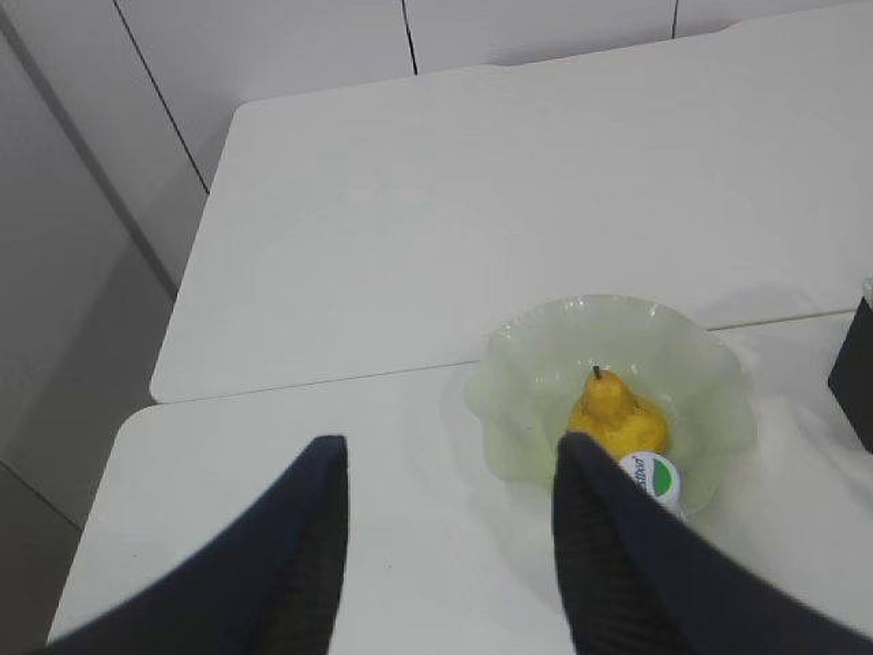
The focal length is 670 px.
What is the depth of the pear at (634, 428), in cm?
50.9
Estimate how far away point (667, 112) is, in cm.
89.6
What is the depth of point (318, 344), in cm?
68.8
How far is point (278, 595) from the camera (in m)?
0.075
